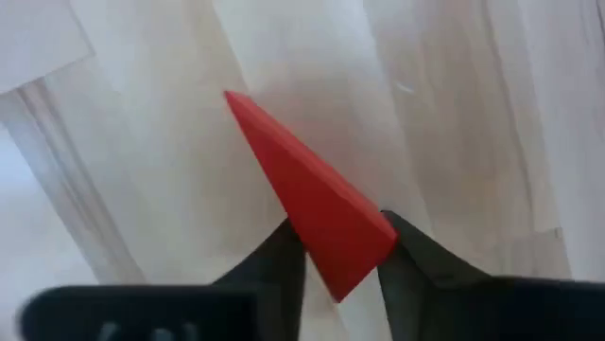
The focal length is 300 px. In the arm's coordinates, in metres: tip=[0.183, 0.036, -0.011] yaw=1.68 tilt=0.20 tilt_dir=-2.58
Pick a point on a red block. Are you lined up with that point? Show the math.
Red block: at (345, 231)
Where the gripper would land: (335, 222)
Error right in the image ≈ 0.003 m
Error up in the image ≈ 0.007 m, after correcting for the viewing angle (in raw pixels, the point is below the landing spot)
Image right, in the arm's axes = (cos(yaw), sin(yaw)) = (cos(1.68), sin(1.68)) = (-0.109, 0.994)
Image up, in the arm's axes = (-sin(yaw), cos(yaw)) = (-0.994, -0.109)
Move = error right × image right + error up × image up = 0.003 × (-0.109, 0.994) + 0.007 × (-0.994, -0.109) = (-0.007, 0.002) m
Target = tip + move = (0.183, 0.036) + (-0.007, 0.002) = (0.176, 0.038) m
Length of the move = √((-0.007)² + 0.002²) = 0.007 m
Lined up (within 0.02 m)? 0.007 < 0.02, so yes
